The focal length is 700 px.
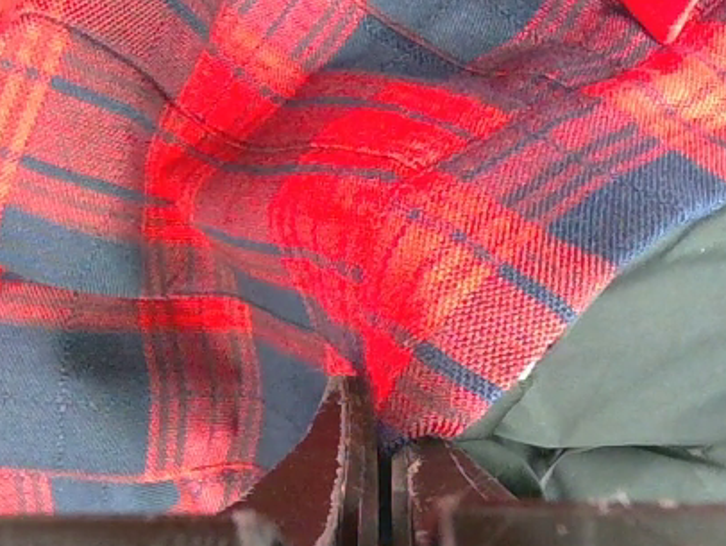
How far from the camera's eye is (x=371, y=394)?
0.413ft

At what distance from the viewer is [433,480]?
87 mm

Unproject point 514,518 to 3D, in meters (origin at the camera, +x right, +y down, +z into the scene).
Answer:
(0.007, 0.012, 0.033)

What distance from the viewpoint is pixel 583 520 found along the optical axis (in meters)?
0.033

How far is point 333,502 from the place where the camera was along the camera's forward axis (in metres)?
0.079

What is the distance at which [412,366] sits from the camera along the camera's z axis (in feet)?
0.399

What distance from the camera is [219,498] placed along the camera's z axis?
18.2cm

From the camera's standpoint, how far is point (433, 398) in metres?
0.118

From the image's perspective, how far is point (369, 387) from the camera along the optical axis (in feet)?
0.423

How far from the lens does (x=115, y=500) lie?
175 mm
